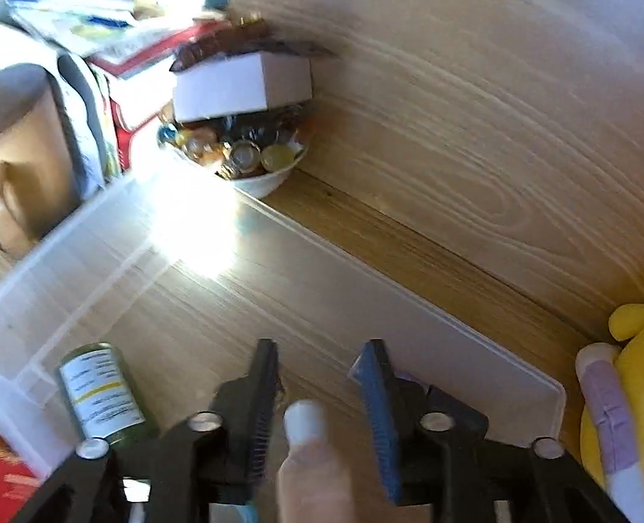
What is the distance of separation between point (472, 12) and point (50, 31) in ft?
0.835

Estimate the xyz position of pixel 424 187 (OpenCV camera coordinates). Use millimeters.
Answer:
(77, -55, 270)

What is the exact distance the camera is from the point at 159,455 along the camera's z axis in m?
0.065

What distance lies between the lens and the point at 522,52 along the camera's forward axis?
17.0 centimetres

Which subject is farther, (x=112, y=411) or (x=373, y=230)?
(x=373, y=230)

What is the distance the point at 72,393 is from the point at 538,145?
29.5cm

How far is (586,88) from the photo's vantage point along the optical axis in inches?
6.39

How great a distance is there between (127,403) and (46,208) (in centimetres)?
14.8

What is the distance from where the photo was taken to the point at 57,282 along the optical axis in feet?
0.506

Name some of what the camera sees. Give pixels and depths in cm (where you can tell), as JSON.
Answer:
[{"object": "white box", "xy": [245, 87], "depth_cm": 19.5}, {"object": "white cap", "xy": [308, 435]}, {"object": "green bottle", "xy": [104, 397], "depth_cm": 13.7}]

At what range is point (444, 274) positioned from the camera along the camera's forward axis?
0.285 metres

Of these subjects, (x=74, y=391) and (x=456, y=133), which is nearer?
(x=74, y=391)

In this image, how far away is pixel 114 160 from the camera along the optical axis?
240 mm

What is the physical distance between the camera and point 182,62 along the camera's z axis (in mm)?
185

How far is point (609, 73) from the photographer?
0.484ft

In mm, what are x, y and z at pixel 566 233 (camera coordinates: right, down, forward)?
(181, -21, 233)

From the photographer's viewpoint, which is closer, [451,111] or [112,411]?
[112,411]

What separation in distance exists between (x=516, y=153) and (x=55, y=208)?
1.034ft
